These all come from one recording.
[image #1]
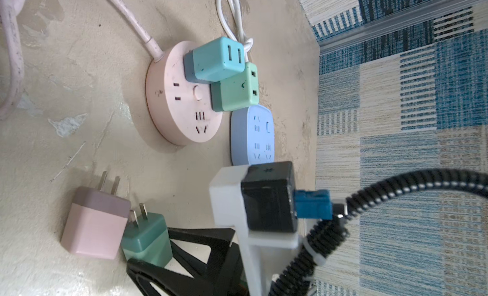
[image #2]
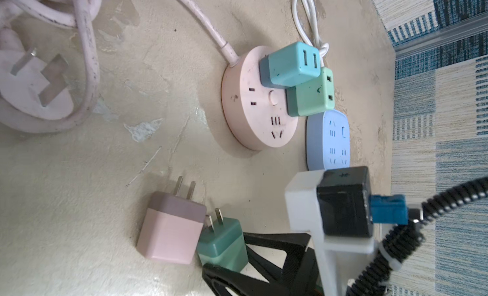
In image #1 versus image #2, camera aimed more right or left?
right
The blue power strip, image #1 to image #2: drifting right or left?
right
